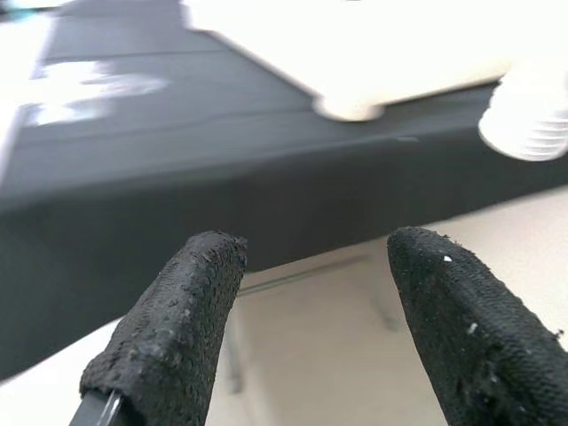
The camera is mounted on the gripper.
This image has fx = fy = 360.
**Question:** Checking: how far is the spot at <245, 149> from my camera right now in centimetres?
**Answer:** 29.9

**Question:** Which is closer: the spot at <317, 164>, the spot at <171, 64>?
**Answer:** spot at <317, 164>

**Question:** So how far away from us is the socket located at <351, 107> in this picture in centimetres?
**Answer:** 32.8

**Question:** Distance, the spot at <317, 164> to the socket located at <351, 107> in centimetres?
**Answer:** 6.9

